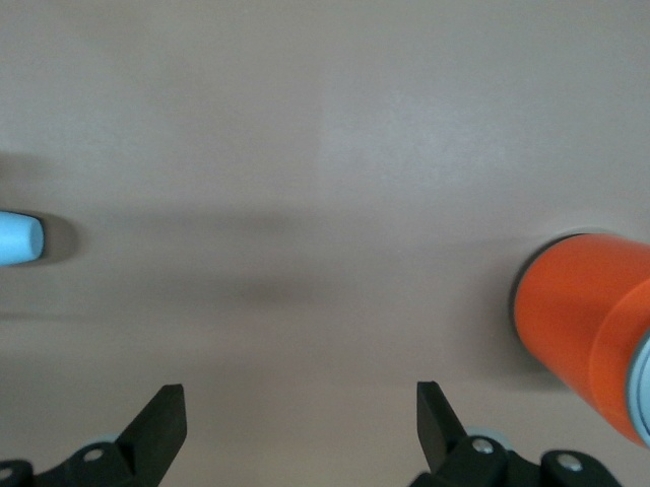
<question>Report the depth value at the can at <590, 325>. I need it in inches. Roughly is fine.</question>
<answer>14 in</answer>
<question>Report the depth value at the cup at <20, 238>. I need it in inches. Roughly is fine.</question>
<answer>19 in</answer>
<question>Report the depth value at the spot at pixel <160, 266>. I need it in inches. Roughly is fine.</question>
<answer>21 in</answer>
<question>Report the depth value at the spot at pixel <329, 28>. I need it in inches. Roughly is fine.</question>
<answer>18 in</answer>
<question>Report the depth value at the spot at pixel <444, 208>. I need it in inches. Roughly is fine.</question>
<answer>19 in</answer>
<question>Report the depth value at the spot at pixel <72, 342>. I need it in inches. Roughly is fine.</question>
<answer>22 in</answer>
